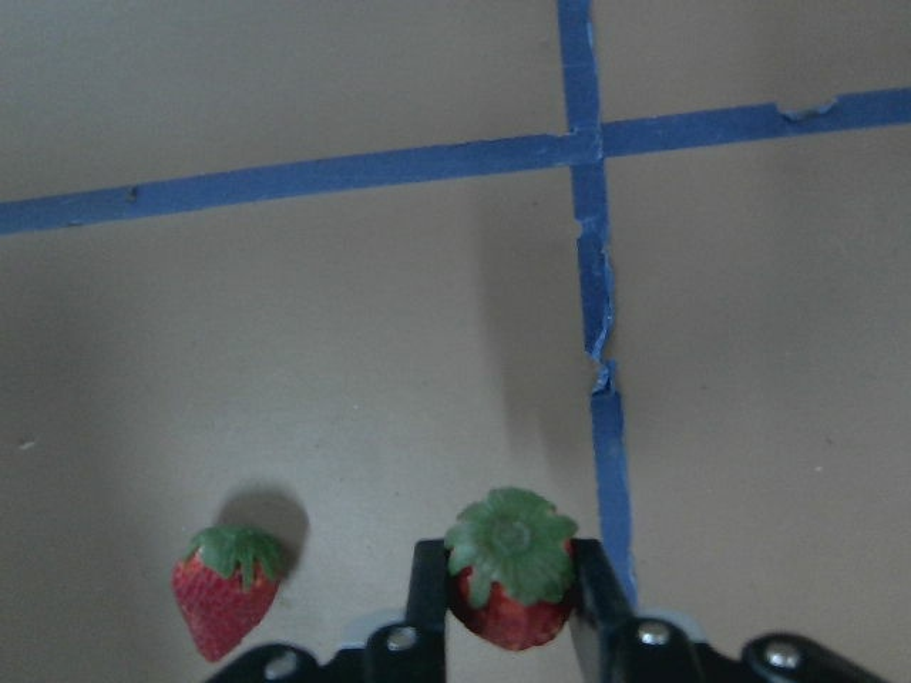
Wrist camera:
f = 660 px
Prompt: Is the gap between the fingertips and the plump red strawberry seen at (225,576) smaller than 100 mm? True or false?
Response: true

